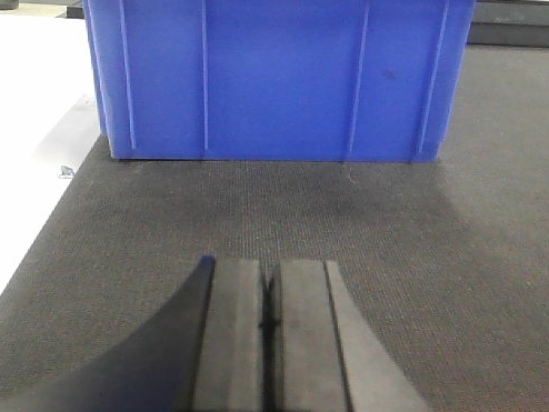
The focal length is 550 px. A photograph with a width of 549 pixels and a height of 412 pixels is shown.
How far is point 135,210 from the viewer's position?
1.375 ft

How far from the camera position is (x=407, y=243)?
399 millimetres

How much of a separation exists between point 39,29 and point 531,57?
88.5 cm

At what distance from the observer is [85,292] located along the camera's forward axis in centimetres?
32.8

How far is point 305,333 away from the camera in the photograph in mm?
92

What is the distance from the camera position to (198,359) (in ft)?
0.263

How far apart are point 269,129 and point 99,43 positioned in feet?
0.531

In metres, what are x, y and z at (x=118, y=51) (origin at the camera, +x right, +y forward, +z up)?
(-0.129, 0.445, 0.127)

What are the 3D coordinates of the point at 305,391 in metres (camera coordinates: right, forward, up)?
(0.004, 0.078, -0.026)

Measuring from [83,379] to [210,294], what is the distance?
31mm

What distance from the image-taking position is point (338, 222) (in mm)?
422

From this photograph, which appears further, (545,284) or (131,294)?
(545,284)

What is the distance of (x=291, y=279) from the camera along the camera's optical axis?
0.107 meters

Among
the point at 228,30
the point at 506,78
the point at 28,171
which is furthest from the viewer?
the point at 506,78

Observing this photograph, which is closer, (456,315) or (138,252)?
(456,315)

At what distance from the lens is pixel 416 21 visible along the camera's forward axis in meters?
0.456

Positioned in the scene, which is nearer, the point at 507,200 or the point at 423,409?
the point at 423,409

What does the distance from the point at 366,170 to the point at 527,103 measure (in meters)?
0.350

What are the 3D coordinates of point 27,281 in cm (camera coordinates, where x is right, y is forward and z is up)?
(-15.1, 33.5, -4.6)

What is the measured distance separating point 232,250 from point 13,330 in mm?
142

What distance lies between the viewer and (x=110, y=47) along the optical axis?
1.451ft

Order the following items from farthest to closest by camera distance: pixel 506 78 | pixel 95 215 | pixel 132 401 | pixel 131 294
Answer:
1. pixel 506 78
2. pixel 95 215
3. pixel 131 294
4. pixel 132 401

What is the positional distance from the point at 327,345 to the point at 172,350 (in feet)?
0.080
